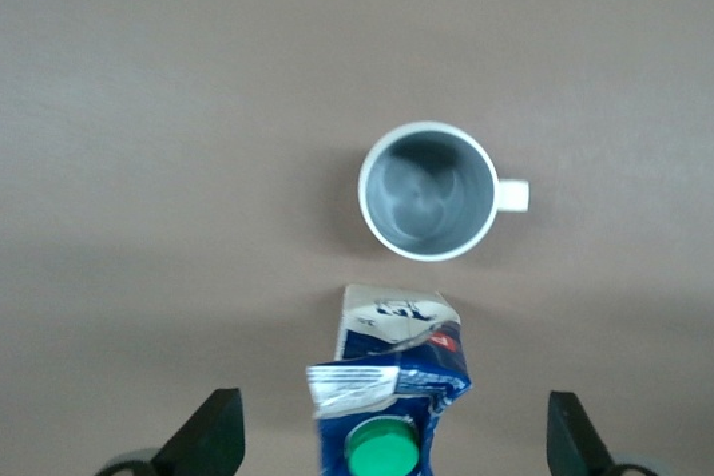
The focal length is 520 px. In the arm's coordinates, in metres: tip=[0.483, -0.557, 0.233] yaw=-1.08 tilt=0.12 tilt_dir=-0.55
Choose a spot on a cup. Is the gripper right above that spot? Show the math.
Cup: pixel (427, 189)
Where the gripper would land: (390, 374)
Gap right in the image ≈ 0.035 m
Gap up in the image ≈ 0.087 m
Image right, in the arm's axes = (cos(yaw), sin(yaw)) = (cos(-1.08), sin(-1.08)) = (0.471, -0.882)
Image up, in the arm's axes = (-sin(yaw), cos(yaw)) = (0.882, 0.471)
Move = gap right × image right + gap up × image up = 0.035 × (0.471, -0.882) + 0.087 × (0.882, 0.471) = (0.093, 0.010) m
Goal = tip + move = (0.483, -0.557) + (0.093, 0.010) = (0.576, -0.547) m
Distance to move = √(0.093² + 0.010²) = 0.094 m
Lined up (within 0.02 m)? 0.094 ≥ 0.02, so no
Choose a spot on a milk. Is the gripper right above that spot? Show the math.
Milk: pixel (385, 425)
Where the gripper would land: (390, 374)
Gap right in the image ≈ -0.002 m
Gap up in the image ≈ -0.021 m
Image right, in the arm's axes = (cos(yaw), sin(yaw)) = (cos(-1.08), sin(-1.08)) = (0.471, -0.882)
Image up, in the arm's axes = (-sin(yaw), cos(yaw)) = (0.882, 0.471)
Move = gap right × image right + gap up × image up = -0.002 × (0.471, -0.882) + (-0.021) × (0.882, 0.471) = (-0.019, -0.008) m
Goal = tip + move = (0.483, -0.557) + (-0.019, -0.008) = (0.464, -0.565) m
Distance to move = √((-0.019)² + (-0.008)²) = 0.021 m
Lined up (within 0.02 m)? 0.021 ≥ 0.02, so no
